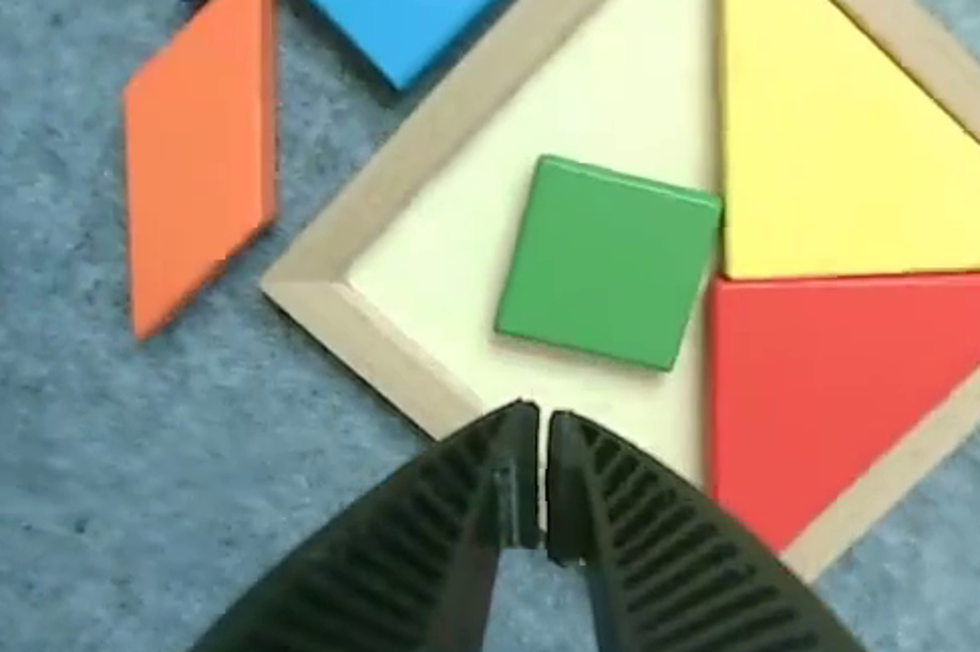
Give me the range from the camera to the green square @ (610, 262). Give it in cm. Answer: 17.0 cm
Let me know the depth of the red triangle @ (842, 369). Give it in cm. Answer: 17.2 cm
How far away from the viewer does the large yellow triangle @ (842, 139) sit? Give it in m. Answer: 0.165 m
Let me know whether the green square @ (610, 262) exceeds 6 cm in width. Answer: no
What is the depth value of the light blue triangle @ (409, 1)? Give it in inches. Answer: 6.4 in
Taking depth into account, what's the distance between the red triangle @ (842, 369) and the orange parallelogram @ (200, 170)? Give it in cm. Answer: 12.5 cm
